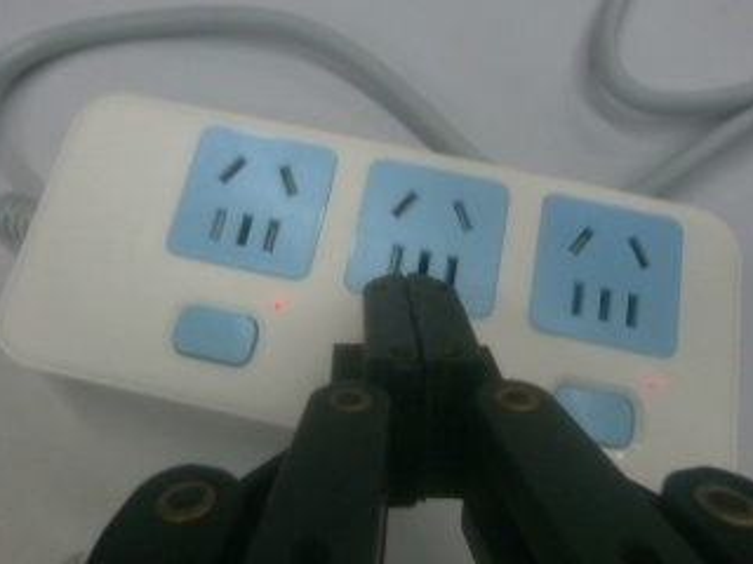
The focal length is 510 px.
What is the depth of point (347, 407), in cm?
7.0
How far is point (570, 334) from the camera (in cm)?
11.4
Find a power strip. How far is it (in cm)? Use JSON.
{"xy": [222, 219], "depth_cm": 11.9}
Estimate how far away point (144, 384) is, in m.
0.110
